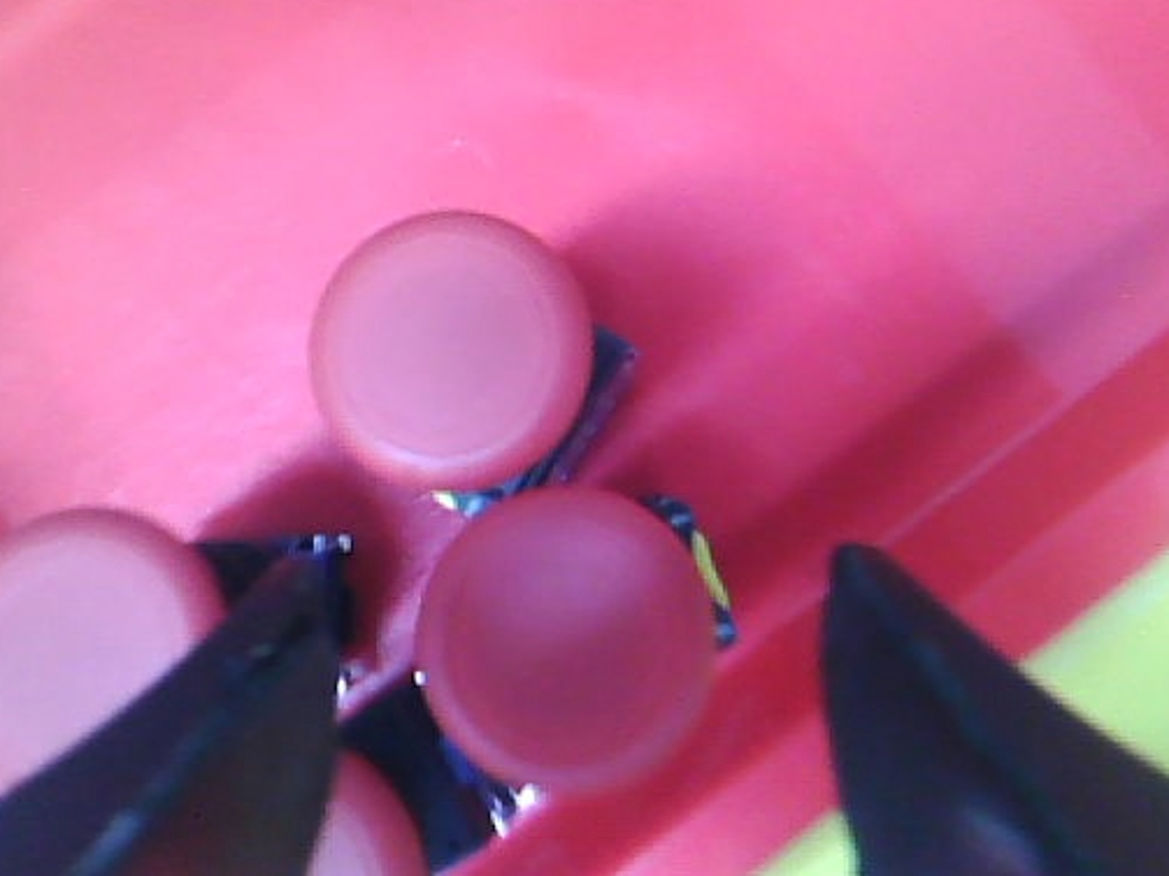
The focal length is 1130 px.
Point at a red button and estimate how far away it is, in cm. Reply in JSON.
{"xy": [565, 621], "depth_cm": 13.5}
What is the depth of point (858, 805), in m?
0.104
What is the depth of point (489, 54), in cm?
23.5
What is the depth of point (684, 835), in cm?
18.3
